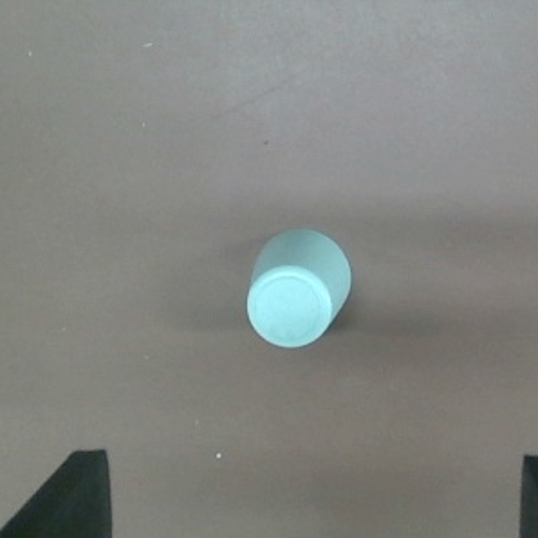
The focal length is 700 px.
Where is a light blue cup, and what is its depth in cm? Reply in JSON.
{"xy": [302, 277], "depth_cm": 45.7}
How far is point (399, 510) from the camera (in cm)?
56.9
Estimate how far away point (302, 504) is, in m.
0.570
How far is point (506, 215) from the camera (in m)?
0.528
